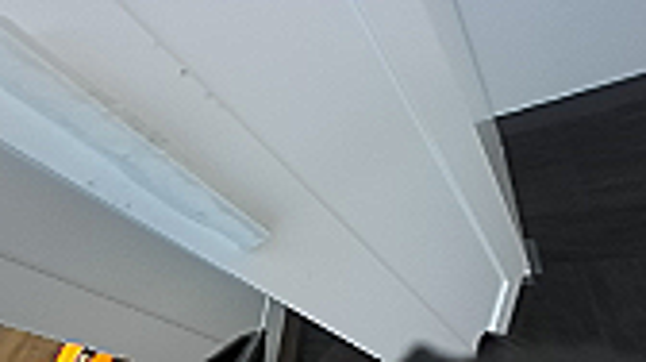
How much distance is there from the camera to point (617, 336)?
2.529 ft

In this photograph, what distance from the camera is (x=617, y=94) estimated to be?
1.091 meters

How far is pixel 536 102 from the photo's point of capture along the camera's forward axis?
1206 millimetres

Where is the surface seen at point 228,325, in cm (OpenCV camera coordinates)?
(-25.5, 42.5, 100.6)

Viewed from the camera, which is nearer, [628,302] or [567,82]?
[628,302]

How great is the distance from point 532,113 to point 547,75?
147 mm

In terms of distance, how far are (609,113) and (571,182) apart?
285mm

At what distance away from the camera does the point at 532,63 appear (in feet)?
3.551

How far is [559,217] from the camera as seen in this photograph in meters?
0.980

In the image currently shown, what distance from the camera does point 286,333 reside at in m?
1.244

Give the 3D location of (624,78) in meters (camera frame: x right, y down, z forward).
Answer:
(1.030, -0.347, 1.102)

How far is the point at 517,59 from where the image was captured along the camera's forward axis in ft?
3.537

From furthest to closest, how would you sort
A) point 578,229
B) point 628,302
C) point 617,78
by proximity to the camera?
point 617,78, point 578,229, point 628,302

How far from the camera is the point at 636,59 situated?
1.057 meters

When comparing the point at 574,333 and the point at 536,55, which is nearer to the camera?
the point at 574,333

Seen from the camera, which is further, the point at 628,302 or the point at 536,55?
the point at 536,55

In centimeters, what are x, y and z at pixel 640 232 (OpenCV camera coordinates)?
(84.1, 12.6, 85.7)

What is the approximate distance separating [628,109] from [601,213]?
38.7 centimetres

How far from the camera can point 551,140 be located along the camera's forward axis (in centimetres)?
112.0

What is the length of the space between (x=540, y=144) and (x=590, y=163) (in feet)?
0.513

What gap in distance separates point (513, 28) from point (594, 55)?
30.4 cm

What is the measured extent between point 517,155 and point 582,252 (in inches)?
14.92

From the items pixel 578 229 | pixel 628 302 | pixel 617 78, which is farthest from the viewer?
pixel 617 78
